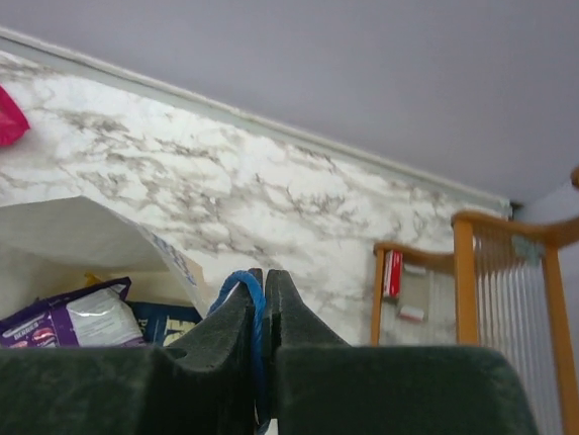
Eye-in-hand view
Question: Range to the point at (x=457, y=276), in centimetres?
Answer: 45.2 centimetres

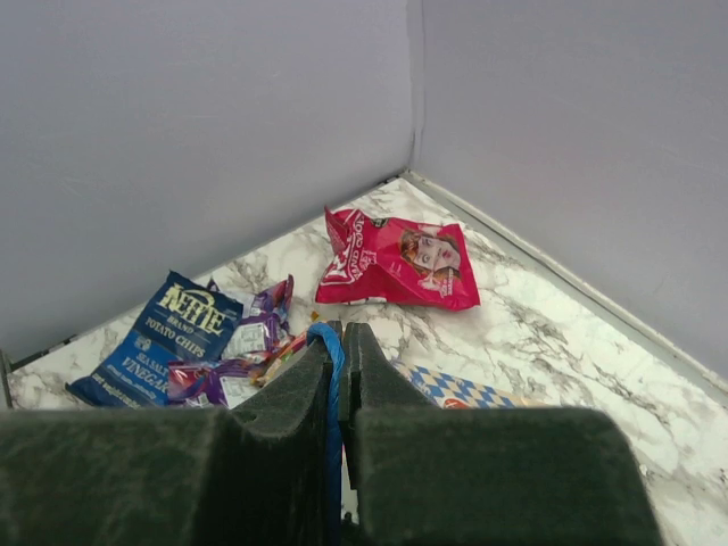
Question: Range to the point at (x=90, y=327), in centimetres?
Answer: 68.0 centimetres

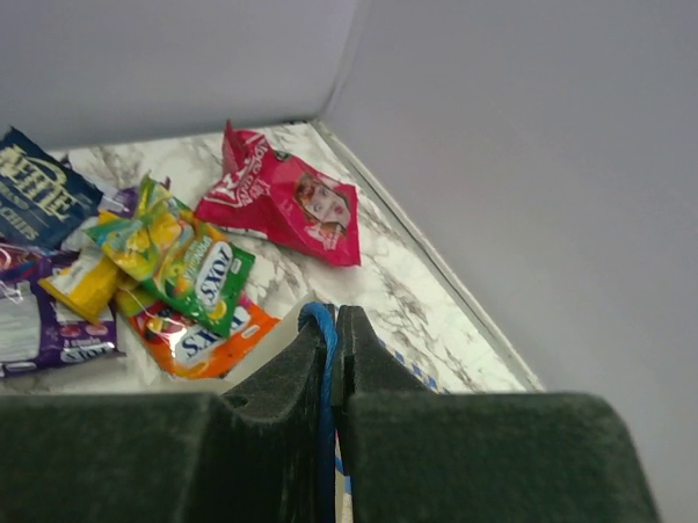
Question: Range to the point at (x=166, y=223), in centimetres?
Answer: 49.8 centimetres

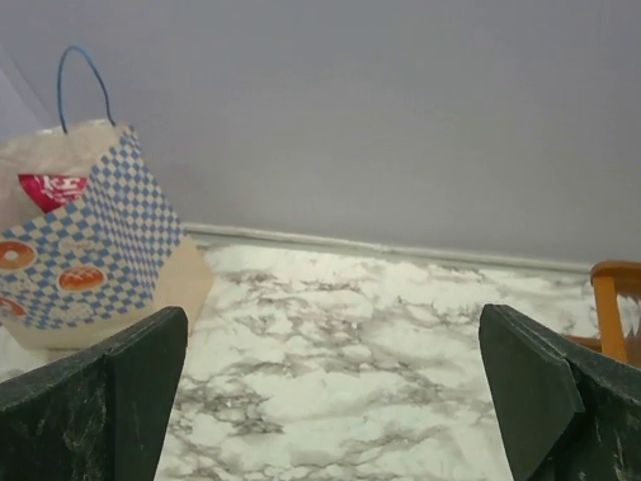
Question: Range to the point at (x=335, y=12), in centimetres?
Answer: 62.6 centimetres

